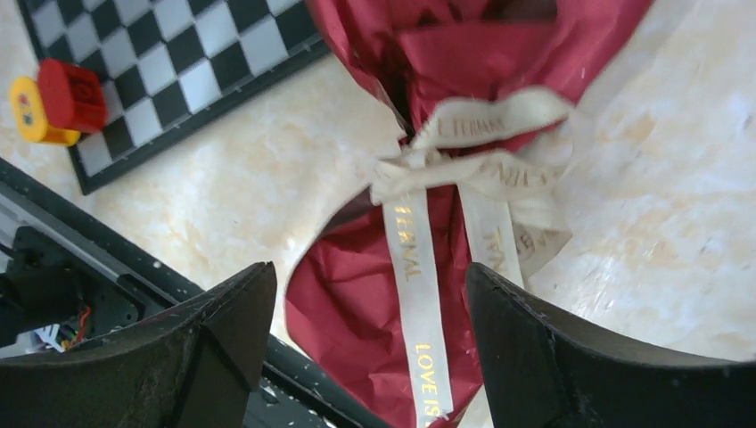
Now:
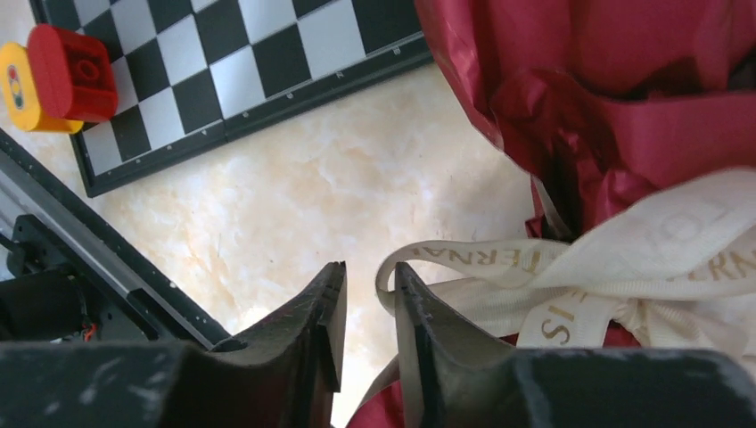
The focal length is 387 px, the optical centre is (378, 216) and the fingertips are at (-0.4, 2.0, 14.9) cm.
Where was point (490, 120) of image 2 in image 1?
[362, 72]
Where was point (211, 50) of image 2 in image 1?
[179, 66]
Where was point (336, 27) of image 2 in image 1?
[266, 38]
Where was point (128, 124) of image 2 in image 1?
[116, 130]
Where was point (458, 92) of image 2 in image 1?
[339, 58]
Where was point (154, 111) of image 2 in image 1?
[137, 117]
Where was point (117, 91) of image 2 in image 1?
[106, 107]
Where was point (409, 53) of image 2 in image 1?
[316, 48]
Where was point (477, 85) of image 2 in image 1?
[347, 50]
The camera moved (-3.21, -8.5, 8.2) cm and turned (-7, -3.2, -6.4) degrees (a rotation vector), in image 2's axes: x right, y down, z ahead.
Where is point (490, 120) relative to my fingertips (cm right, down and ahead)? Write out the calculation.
Match in image 1: (362, 72)
Lens distortion: small
With the camera's turn undone = (362, 72) rotated by (7, 3.2, 6.4) degrees = (403, 16)
Parallax in y = 16 − 120 = -104 px
Pixels from centre = 16 − 216 = -200 px
Depth = (focal length × move down − pixels from centre × move ahead) / parallax = (387 × (-8.5) − (-200) × 8.2) / (-104) = (-3289.5 − (-1640)) / (-104) = -1649.5 / (-104) = 15.9 cm
Right of the camera = (x − centre x) × depth / focal length = (490 − 378) × 15.9 / 387 = 4.6 cm
Down from the camera = (y − centre y) × depth / focal length = (120 − 216) × 15.9 / 387 = -3.9 cm
From the fingertips = (right, down, depth) − fingertips = (4.6, -3.9, 15.9) − (-0.4, 2.0, 14.9) = (5.0, -5.9, 1.0) cm
Between the fingers? no
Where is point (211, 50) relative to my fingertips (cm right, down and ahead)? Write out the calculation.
Match in image 1: (179, 66)
Lens distortion: small
With the camera's turn undone = (179, 66) rotated by (7, 3.2, 6.4) degrees = (216, -8)
Parallax in y = -8 − 50 = -58 px
Pixels from centre = -8 − 216 = -224 px
Depth = (focal length × move down − pixels from centre × move ahead) / parallax = (387 × (-8.5) − (-224) × 8.2) / (-58) = (-3289.5 − (-1836.8)) / (-58) = -1452.7 / (-58) = 25.0 cm
Right of the camera ≈ -10.9 cm
Down from the camera ≈ -10.9 cm
From the fingertips = (right, down, depth) − fingertips = (-10.9, -10.9, 25.0) − (-0.4, 2.0, 14.9) = (-10.5, -12.9, 10.1) cm
Between the fingers? no
